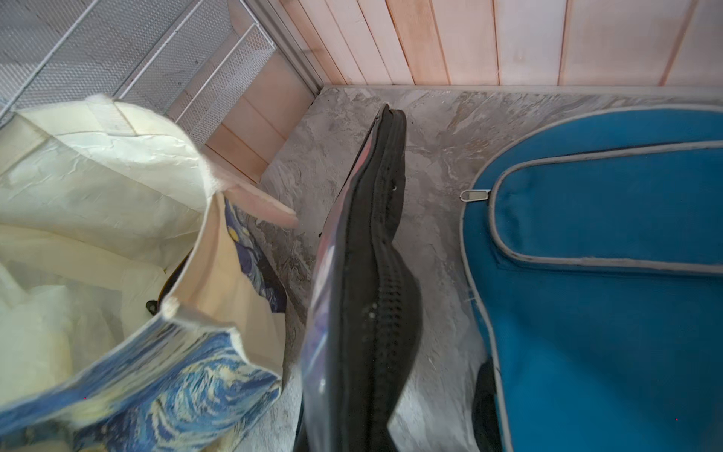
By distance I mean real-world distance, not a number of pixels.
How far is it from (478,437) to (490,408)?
0.86 inches

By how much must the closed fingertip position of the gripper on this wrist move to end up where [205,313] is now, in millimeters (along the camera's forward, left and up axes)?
(51, 84, 2)

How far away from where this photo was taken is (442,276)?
0.808 feet

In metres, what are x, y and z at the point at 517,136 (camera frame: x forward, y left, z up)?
(0.264, -0.175, 0.085)

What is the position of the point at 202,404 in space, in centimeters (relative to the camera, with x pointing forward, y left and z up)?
(20.8, 12.2, -13.9)

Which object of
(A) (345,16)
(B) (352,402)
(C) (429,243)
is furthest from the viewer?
(A) (345,16)

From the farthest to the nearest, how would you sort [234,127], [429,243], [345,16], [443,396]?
[234,127] → [345,16] → [429,243] → [443,396]

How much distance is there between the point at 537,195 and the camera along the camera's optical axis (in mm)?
204

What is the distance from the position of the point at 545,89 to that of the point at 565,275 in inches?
7.89

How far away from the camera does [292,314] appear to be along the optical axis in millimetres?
334

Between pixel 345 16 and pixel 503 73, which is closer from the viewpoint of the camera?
pixel 503 73

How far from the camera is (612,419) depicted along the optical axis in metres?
0.139

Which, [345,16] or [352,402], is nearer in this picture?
[352,402]

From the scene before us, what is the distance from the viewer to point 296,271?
369 mm

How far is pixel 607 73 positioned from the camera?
25.0cm

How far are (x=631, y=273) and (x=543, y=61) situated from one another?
241 mm

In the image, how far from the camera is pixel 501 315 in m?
0.185

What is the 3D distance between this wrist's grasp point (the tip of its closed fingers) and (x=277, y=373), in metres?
0.200

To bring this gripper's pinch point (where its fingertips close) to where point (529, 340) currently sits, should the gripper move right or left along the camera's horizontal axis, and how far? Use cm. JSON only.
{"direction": "right", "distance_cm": 12.1}

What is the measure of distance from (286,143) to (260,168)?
8.0 cm

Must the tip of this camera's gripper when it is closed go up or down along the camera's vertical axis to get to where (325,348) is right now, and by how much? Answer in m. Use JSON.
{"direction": "up", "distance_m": 0.024}

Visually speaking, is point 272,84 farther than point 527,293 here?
Yes

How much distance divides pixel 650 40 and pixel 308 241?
0.402m

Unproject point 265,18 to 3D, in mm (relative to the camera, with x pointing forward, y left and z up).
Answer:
(480, 161, 365)

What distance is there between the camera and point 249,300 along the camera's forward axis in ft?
0.723

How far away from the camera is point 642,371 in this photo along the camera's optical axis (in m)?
0.140

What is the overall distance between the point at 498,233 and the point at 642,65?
0.680 feet
